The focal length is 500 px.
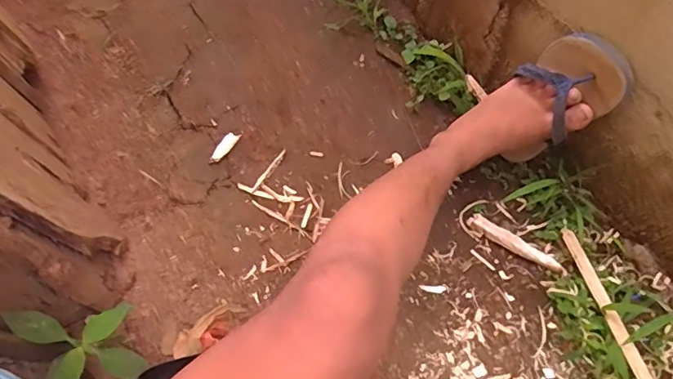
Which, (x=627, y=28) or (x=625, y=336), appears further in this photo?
(x=625, y=336)

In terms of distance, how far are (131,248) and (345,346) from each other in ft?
1.272

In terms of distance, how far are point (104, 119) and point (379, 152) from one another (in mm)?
423

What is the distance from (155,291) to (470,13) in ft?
1.895

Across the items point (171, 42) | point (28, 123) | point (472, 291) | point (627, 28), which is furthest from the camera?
point (171, 42)

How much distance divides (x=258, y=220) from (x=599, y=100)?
455 millimetres

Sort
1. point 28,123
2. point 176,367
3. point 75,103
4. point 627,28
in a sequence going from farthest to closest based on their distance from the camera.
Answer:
1. point 75,103
2. point 28,123
3. point 627,28
4. point 176,367

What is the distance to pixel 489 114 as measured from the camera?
2.198 feet

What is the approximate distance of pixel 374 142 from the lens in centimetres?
78.2

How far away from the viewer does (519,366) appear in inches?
25.15

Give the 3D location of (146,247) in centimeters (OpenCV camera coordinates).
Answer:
(-24.3, 7.4, 64.2)

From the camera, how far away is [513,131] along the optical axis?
0.651m

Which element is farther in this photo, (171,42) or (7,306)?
(171,42)

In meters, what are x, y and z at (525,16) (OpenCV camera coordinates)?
(0.246, -0.225, 0.653)

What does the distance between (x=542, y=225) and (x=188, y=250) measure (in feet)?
1.617

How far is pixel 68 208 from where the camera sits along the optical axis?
1.718 ft

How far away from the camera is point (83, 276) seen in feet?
1.725

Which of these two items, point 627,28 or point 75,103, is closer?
point 627,28

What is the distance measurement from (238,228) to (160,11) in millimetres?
492

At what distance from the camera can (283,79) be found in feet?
2.740

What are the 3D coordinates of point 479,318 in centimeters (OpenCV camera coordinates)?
(19.0, 17.2, 66.8)

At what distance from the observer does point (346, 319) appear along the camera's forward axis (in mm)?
363

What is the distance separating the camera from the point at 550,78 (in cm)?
61.0
